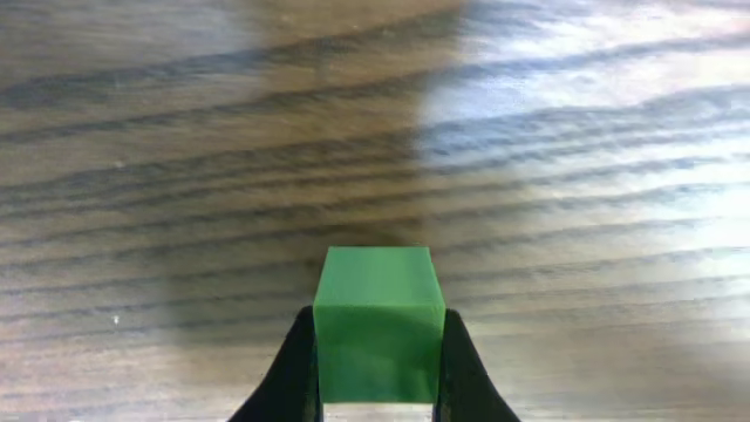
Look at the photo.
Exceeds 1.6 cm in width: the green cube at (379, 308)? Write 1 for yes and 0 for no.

1

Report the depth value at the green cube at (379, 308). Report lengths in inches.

3.2 in.

